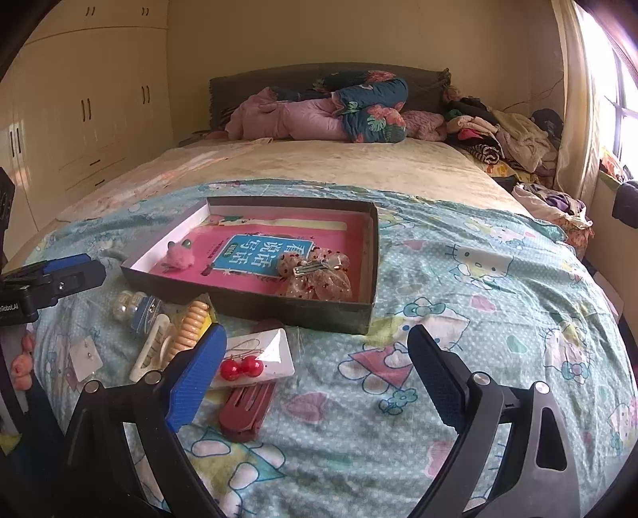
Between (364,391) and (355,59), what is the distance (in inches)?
93.45

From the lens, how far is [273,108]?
121.6 cm

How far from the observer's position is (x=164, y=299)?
240mm

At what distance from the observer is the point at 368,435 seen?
0.449 feet

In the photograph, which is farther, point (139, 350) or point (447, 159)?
point (447, 159)

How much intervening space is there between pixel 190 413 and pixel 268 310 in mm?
140

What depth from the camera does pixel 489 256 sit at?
0.924 feet

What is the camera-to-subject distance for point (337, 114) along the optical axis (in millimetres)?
1115

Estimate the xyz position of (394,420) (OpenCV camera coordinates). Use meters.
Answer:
(0.056, 0.114, 0.141)

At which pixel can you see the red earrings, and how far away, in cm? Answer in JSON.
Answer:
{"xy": [241, 367], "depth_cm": 16.3}

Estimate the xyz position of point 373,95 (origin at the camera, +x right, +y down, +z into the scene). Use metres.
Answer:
(0.306, -0.890, 1.067)

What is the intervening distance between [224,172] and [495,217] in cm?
72.9

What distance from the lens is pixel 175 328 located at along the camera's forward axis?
7.26 inches

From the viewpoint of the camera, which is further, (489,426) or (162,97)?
(162,97)

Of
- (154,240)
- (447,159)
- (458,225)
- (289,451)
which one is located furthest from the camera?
(447,159)

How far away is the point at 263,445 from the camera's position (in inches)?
5.30

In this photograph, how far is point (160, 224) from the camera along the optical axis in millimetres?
403

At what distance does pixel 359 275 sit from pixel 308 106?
1.197 m
